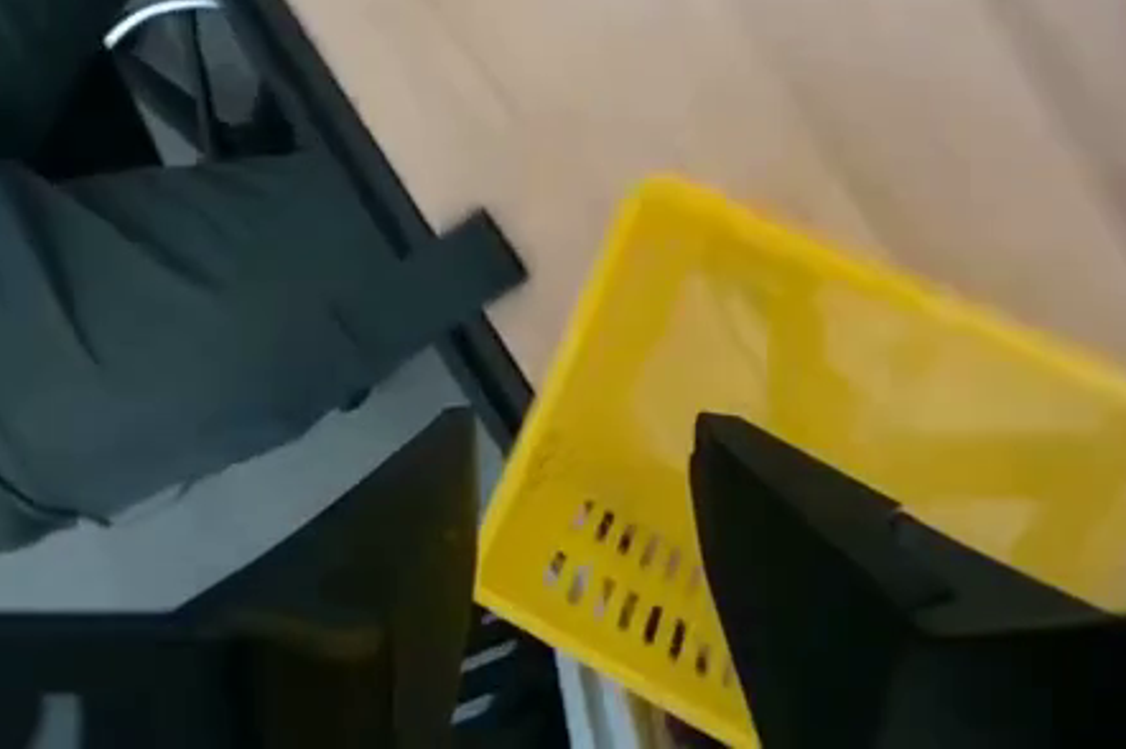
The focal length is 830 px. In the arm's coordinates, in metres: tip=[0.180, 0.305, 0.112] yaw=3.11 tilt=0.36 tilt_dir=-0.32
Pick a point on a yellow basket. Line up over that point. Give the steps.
Yellow basket: pixel (1086, 477)
Where the gripper would land: (715, 256)
Error right in the picture ≈ 0.096 m
Error up in the picture ≈ -0.051 m
Picture right, in the arm's axes = (cos(yaw), sin(yaw)) = (cos(3.11), sin(3.11)) = (-1.000, 0.032)
Picture up, in the arm's axes = (-sin(yaw), cos(yaw)) = (-0.032, -1.000)
Move = error right × picture right + error up × picture up = 0.096 × (-1.000, 0.032) + (-0.051) × (-0.032, -1.000) = (-0.094, 0.054) m
Target = tip + move = (0.180, 0.305) + (-0.094, 0.054) = (0.086, 0.359) m
Length of the move = √((-0.094)² + 0.054²) = 0.108 m
Lined up before moving (within 0.02 m)? 0.108 ≥ 0.02, so no
